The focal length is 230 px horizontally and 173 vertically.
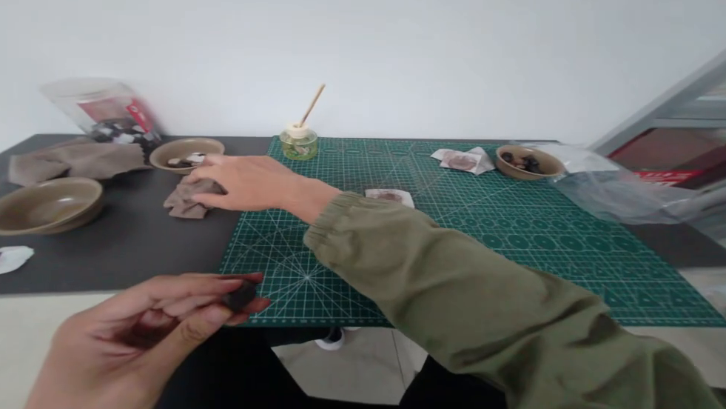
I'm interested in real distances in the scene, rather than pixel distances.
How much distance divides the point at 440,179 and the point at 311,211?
30.6 cm

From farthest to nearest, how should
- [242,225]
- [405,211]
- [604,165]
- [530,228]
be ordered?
[604,165] → [530,228] → [242,225] → [405,211]

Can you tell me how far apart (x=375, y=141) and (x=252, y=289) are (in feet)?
1.492

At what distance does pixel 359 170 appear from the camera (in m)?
0.436

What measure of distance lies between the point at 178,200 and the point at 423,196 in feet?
1.249

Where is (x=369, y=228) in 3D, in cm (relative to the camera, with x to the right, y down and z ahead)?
(0.4, 2.6, 20.3)

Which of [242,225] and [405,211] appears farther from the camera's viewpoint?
[242,225]

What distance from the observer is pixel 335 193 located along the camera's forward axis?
0.777 ft

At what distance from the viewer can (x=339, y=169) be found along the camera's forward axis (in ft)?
1.412

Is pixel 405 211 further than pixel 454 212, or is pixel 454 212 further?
pixel 454 212

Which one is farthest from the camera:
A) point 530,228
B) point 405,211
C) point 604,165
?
point 604,165

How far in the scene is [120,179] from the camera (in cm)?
32.8

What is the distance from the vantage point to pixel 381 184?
41.5 centimetres

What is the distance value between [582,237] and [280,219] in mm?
447

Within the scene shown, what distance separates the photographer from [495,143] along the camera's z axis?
0.569 meters

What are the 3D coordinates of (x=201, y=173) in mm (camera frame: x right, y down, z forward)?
(-196, -49, 254)

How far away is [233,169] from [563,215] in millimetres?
504

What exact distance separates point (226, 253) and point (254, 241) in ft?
0.121

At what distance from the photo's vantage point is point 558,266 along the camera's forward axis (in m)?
0.351

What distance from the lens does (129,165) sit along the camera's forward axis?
33.4 cm

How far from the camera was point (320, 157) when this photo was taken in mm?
447

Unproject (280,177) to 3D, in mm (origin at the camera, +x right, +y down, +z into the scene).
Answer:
(-91, -39, 241)

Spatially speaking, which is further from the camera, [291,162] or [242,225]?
[291,162]
